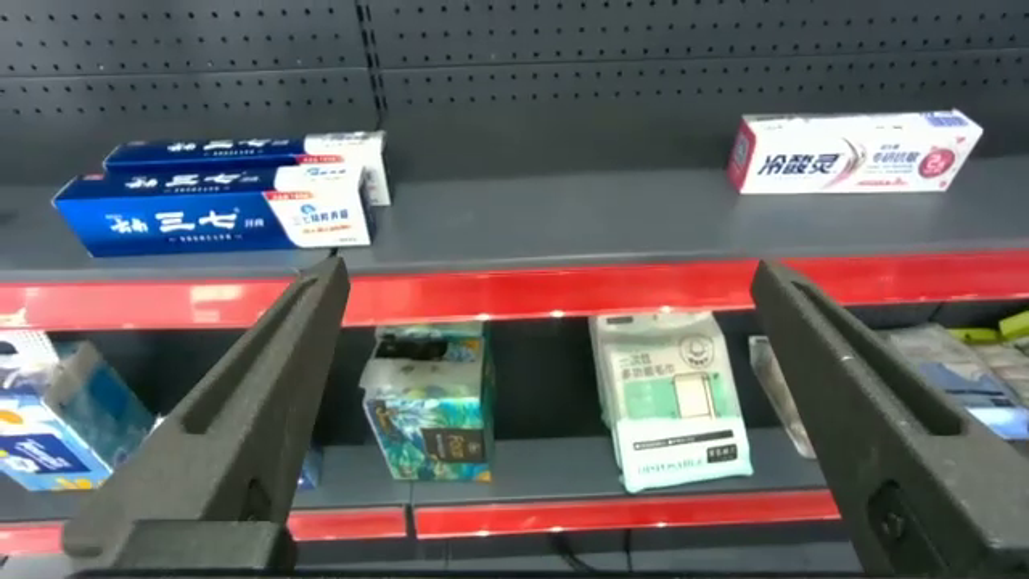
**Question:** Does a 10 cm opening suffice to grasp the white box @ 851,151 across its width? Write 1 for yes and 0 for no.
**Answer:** 1

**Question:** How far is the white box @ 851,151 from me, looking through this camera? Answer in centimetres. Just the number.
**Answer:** 43.3

